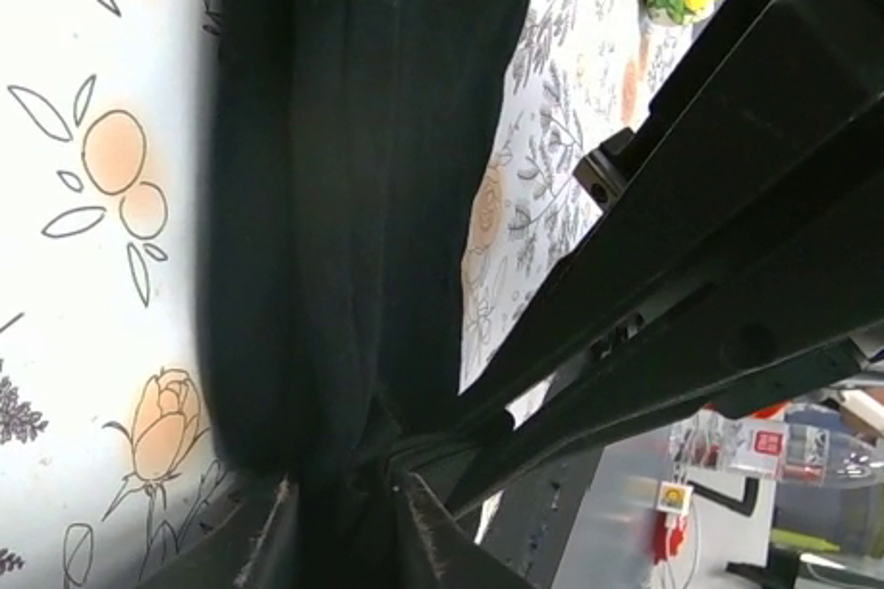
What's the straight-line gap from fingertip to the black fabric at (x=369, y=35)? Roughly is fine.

About 8 cm.

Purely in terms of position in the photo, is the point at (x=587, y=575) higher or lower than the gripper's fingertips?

Lower.

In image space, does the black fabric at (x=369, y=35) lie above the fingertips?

Yes.

